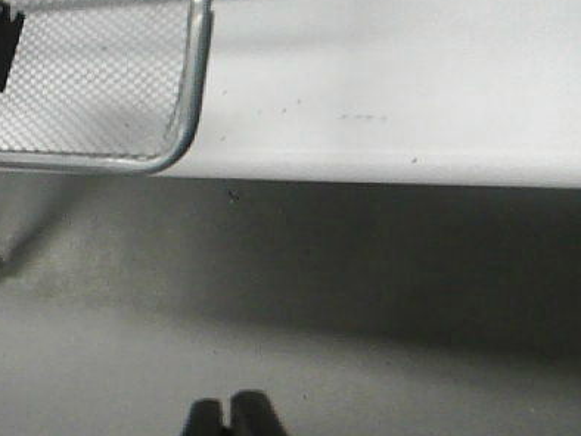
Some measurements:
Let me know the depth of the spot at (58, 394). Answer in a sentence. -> The spot at (58, 394) sits about 124.4 centimetres away.
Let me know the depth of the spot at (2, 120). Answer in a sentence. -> The spot at (2, 120) sits about 39.0 centimetres away.
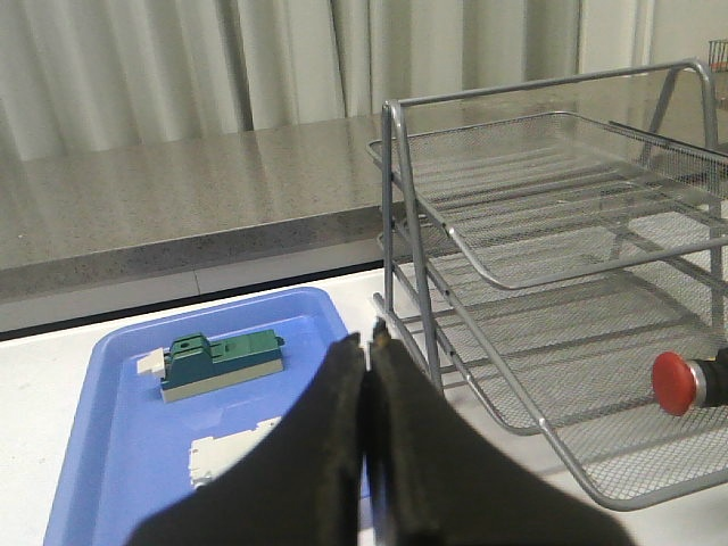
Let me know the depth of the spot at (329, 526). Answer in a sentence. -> The spot at (329, 526) sits about 6.1 centimetres away.
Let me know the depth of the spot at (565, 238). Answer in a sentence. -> The spot at (565, 238) sits about 46.9 centimetres away.
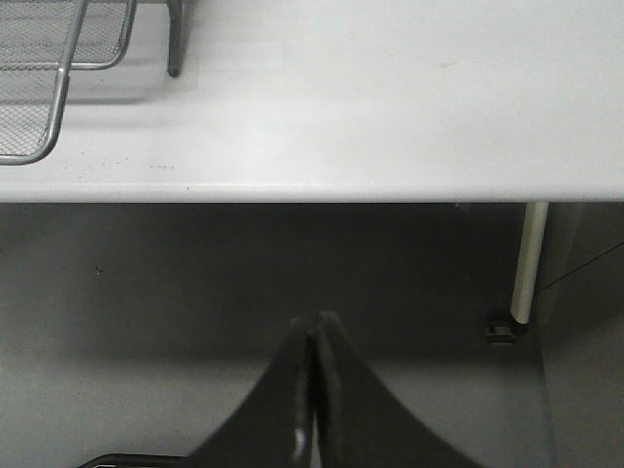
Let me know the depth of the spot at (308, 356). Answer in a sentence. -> The spot at (308, 356) sits about 9.1 centimetres away.
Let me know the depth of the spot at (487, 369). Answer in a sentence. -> The spot at (487, 369) sits about 105.2 centimetres away.
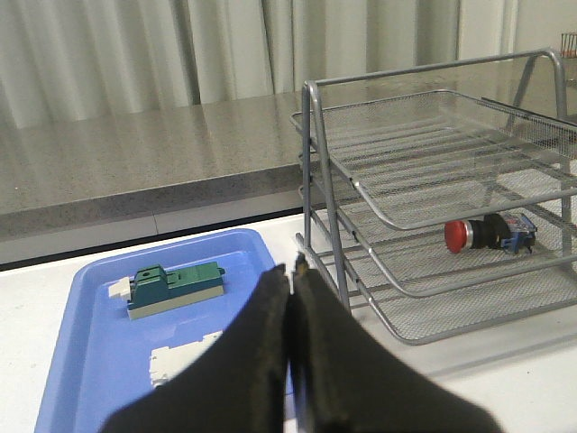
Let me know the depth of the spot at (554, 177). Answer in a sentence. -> The spot at (554, 177) sits about 45.5 centimetres away.
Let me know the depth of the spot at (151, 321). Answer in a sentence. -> The spot at (151, 321) sits about 54.5 centimetres away.
